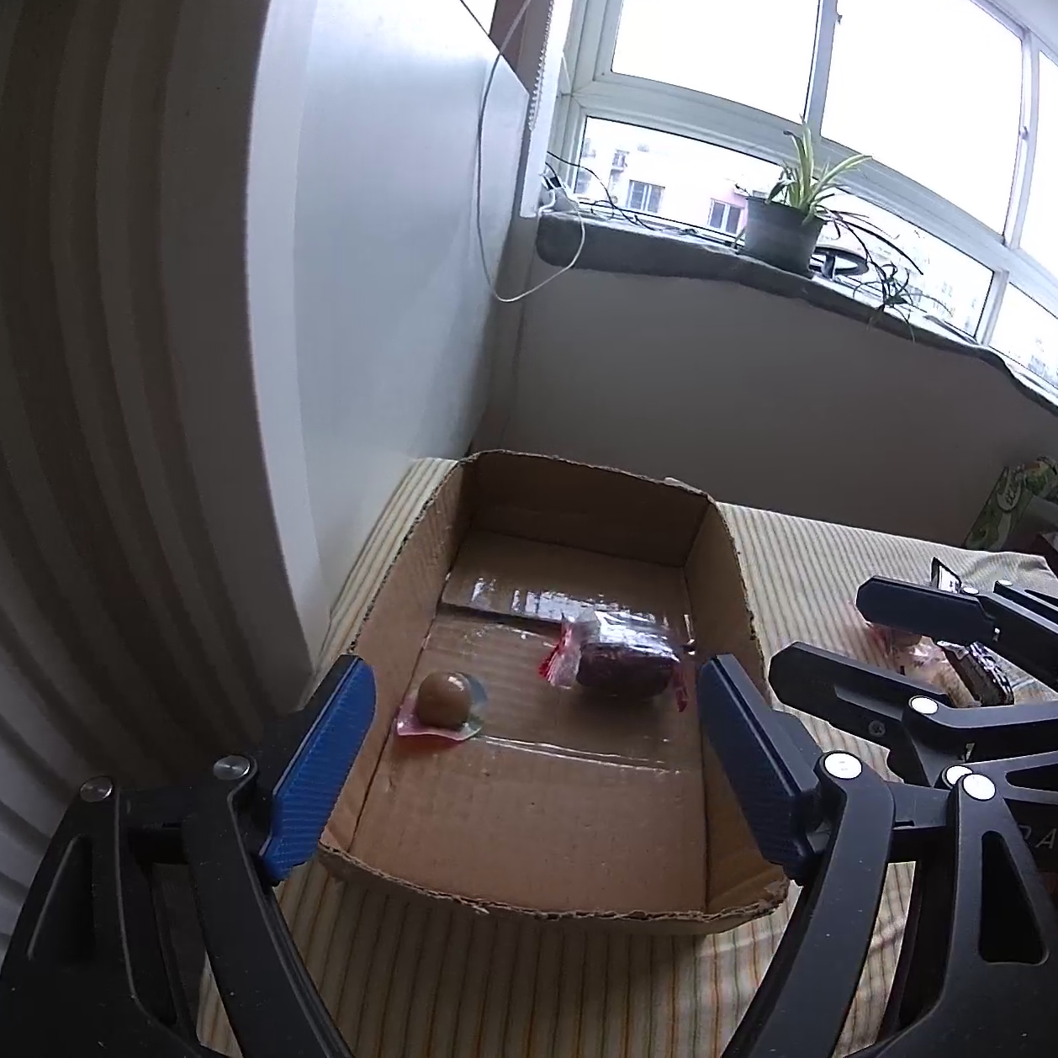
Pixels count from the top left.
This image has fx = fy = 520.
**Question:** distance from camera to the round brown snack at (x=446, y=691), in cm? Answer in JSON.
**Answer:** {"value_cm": 23.1}

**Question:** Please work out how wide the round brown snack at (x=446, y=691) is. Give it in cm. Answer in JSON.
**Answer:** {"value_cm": 2.6}

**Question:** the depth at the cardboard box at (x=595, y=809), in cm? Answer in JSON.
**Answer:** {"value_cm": 20.4}

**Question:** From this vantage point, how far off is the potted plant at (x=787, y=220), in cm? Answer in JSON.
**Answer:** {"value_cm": 67.3}

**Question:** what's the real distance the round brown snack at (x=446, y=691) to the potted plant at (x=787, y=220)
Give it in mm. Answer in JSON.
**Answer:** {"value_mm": 858}

